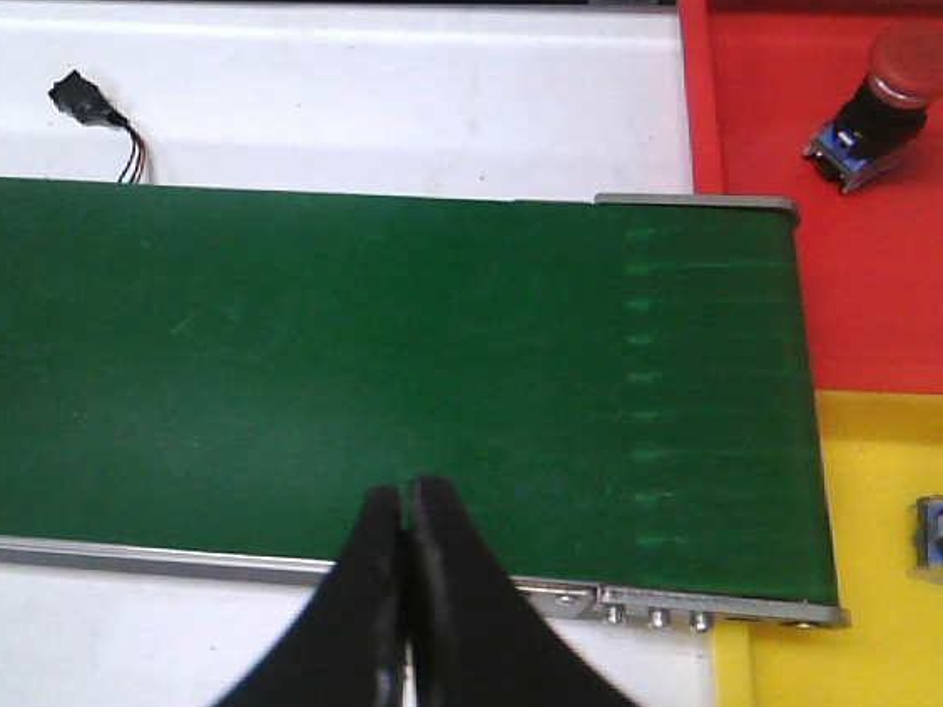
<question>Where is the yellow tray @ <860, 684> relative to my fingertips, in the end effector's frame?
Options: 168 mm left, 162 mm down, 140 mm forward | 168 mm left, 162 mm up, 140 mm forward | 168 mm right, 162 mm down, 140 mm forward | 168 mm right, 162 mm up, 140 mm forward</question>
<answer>168 mm right, 162 mm down, 140 mm forward</answer>
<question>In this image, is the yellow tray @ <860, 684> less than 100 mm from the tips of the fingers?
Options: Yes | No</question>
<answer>No</answer>
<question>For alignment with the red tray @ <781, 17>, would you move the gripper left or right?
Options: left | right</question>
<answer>right</answer>
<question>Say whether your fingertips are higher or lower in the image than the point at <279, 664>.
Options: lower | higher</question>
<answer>higher</answer>
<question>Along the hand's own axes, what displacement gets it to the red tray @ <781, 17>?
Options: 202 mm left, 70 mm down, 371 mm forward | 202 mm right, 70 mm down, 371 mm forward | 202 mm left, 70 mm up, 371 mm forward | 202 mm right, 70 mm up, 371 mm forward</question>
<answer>202 mm right, 70 mm up, 371 mm forward</answer>
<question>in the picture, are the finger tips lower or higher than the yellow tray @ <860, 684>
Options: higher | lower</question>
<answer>higher</answer>
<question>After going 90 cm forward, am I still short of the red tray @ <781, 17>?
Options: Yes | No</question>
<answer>No</answer>
